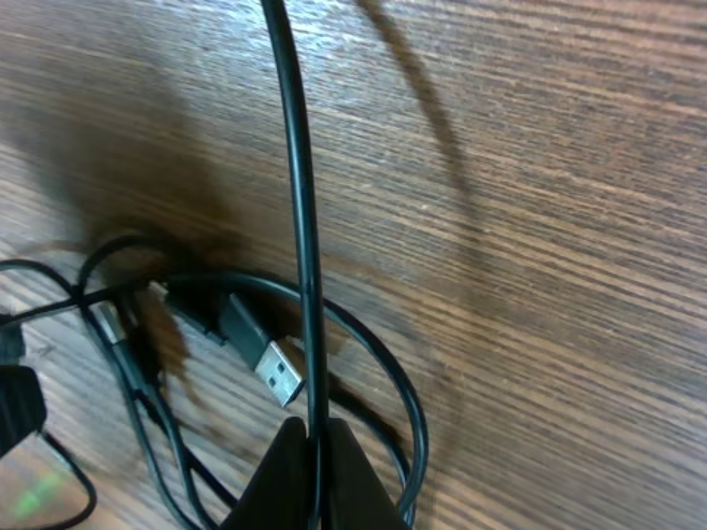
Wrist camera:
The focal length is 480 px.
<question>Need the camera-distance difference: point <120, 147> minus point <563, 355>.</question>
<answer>0.025 m</answer>
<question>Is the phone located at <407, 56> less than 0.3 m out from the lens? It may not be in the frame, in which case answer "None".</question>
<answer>None</answer>
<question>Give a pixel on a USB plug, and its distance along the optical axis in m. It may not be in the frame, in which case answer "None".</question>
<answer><271, 365>, 0.129 m</answer>
